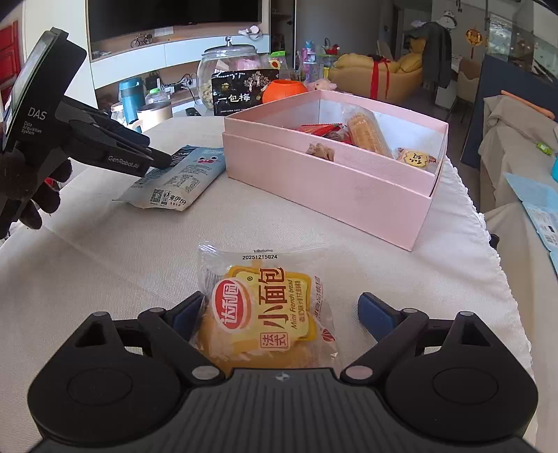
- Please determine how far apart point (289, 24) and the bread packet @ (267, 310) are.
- 311.4 cm
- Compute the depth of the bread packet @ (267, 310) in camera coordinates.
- 10.7 cm
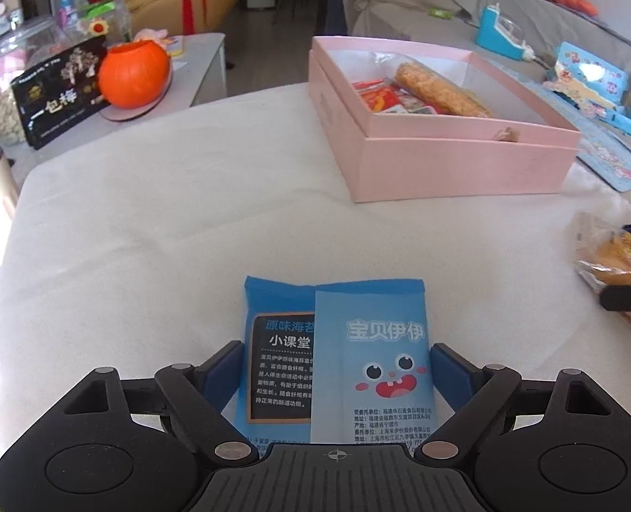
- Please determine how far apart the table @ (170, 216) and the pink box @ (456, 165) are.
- 19.8 cm
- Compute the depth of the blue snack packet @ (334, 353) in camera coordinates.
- 13.9 cm
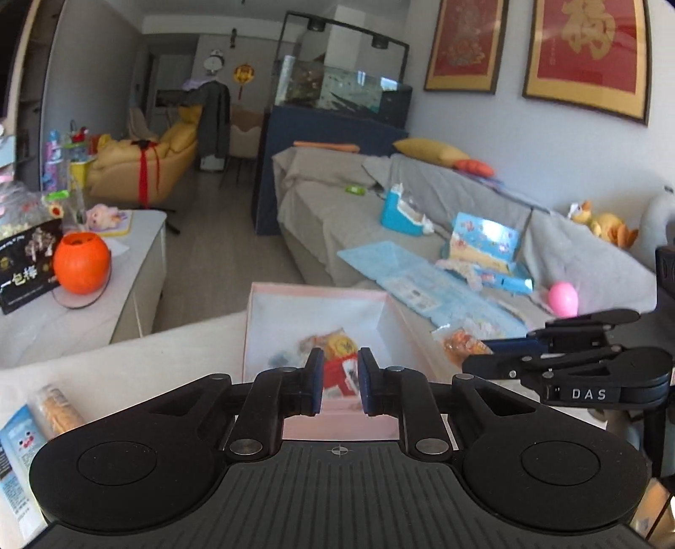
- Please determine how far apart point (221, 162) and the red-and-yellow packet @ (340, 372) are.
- 400.3 cm
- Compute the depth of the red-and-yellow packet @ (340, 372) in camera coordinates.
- 34.8 cm
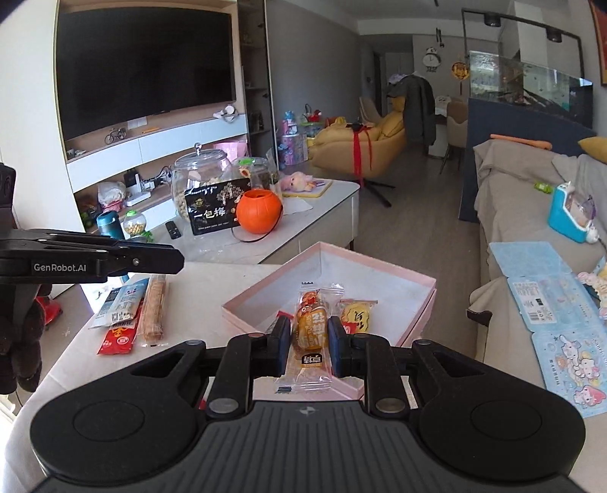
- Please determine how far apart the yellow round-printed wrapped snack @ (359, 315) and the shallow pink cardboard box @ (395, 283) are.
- 7.5 cm
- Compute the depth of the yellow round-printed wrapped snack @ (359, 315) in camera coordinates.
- 35.0 cm
